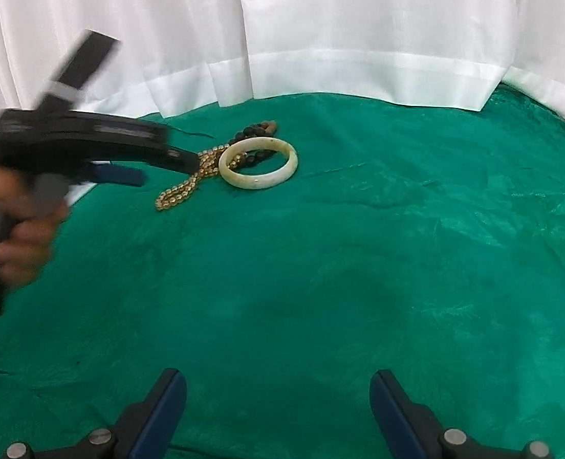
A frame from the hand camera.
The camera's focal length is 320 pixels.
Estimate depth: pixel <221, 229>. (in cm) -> 25.2cm
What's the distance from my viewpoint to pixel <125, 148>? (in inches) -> 7.2in
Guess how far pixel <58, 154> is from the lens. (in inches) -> 6.1in
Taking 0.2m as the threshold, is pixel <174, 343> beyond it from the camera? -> No
